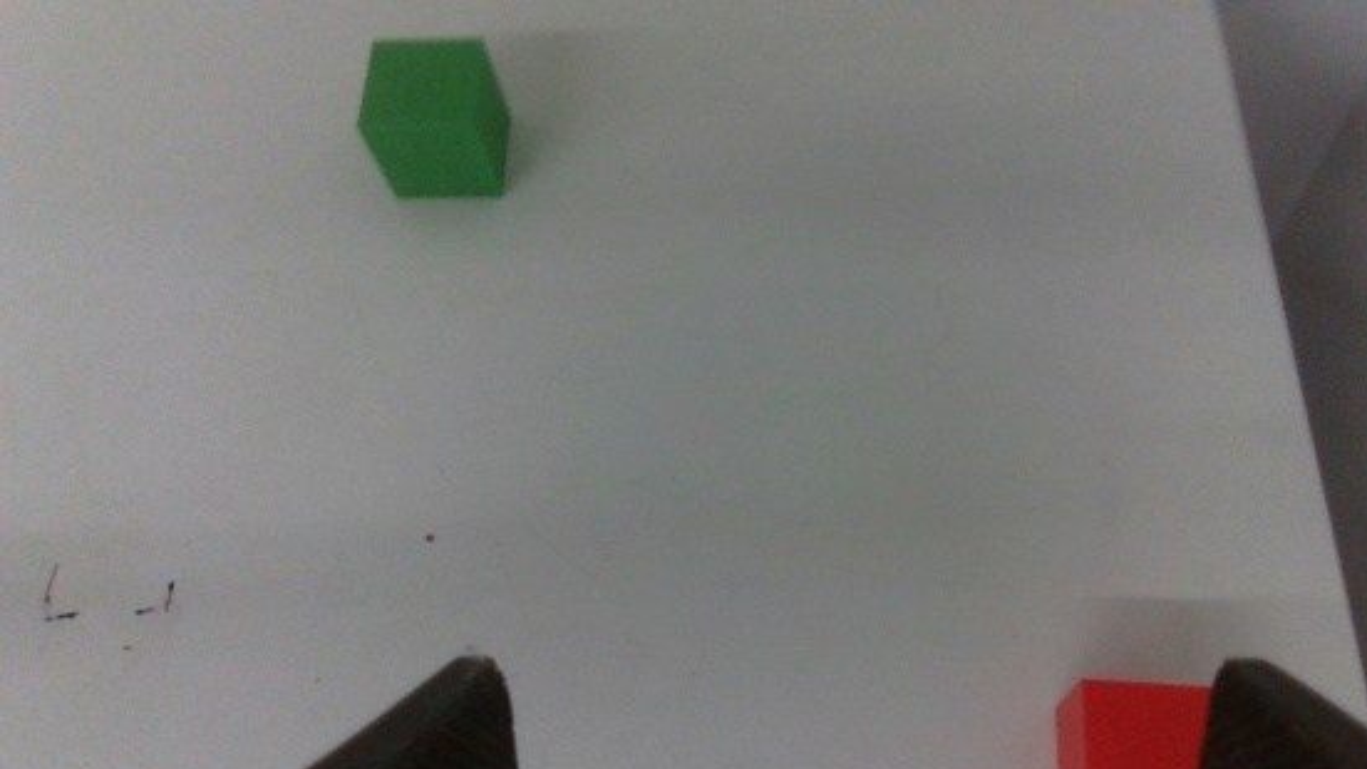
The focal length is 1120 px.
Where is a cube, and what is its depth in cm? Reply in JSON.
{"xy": [432, 110], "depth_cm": 48.1}
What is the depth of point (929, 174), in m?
0.53
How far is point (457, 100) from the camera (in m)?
0.48
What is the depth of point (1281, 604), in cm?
44.2
